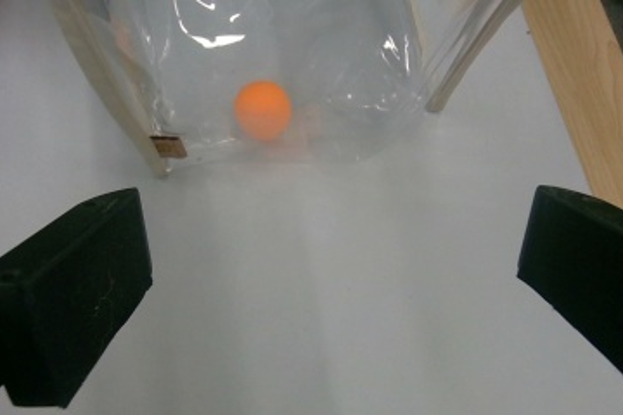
[request] Could a parallel gripper set to 3 inches close around the orange ball at x=263, y=109?
[reply] yep
